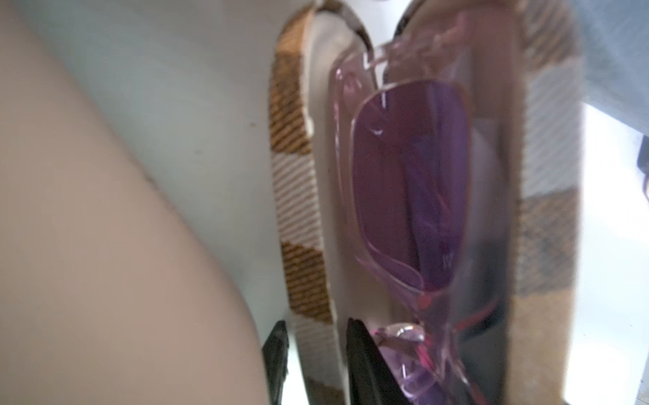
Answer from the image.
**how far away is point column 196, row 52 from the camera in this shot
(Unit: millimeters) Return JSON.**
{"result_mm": 72}

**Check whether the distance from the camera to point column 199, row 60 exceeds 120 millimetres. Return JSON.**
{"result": false}

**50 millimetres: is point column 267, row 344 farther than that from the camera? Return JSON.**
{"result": true}

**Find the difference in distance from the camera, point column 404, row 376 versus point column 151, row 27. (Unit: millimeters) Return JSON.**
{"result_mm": 34}

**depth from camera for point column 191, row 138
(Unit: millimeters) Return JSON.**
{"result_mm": 75}

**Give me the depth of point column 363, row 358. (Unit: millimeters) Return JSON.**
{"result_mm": 74}

